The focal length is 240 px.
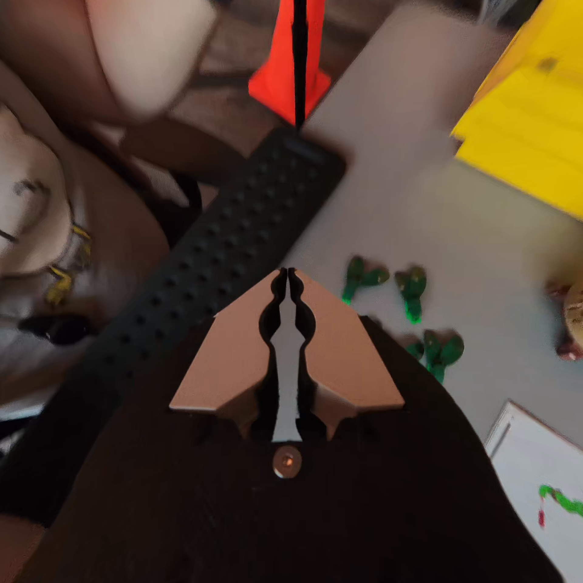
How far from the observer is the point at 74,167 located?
0.763 ft

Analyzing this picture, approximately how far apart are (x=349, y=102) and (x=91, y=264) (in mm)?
347

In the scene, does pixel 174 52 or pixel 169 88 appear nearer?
pixel 174 52

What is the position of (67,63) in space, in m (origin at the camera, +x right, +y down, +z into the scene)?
(-0.217, -0.221, 0.237)

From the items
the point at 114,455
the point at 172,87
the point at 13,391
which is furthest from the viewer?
the point at 172,87

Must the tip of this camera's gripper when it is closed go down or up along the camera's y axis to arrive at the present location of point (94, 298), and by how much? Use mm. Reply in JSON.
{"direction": "down", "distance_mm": 20}

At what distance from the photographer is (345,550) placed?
1.55 inches

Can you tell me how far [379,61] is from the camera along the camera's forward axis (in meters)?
0.32

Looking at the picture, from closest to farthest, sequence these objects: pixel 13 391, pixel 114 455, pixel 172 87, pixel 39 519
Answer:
pixel 114 455
pixel 39 519
pixel 13 391
pixel 172 87

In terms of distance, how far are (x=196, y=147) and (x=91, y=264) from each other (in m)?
0.27

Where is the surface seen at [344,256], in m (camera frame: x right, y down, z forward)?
(0.056, -0.037, 0.258)

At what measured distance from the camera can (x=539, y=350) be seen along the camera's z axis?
229mm

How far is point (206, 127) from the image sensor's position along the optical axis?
3.847 feet

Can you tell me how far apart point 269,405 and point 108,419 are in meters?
0.14

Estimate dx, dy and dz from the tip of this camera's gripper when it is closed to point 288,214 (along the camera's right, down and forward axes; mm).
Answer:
(-1, -65, 96)

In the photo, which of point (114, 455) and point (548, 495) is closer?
point (114, 455)

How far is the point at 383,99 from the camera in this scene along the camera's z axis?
30.5 centimetres

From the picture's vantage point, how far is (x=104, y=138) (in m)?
0.43

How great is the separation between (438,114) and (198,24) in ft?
0.89

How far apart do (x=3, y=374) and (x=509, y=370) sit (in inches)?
17.56

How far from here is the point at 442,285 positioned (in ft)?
0.81

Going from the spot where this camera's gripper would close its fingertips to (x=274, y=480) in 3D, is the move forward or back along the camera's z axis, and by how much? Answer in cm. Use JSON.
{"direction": "back", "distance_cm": 10.6}

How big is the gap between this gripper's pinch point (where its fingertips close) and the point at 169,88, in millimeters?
270

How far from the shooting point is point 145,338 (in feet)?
0.73

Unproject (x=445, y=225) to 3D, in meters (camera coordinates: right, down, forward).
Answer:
(0.165, -0.071, 0.262)

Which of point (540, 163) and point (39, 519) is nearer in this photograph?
point (39, 519)

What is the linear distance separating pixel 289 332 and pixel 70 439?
205 mm
